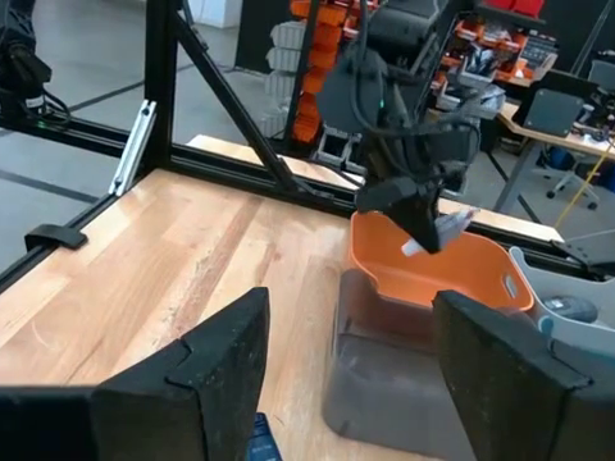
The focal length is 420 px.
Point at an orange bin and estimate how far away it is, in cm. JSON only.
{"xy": [473, 269], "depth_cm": 54.2}
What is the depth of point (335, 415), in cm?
33.6
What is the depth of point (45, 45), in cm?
351.7
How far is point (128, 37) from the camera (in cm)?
432.6
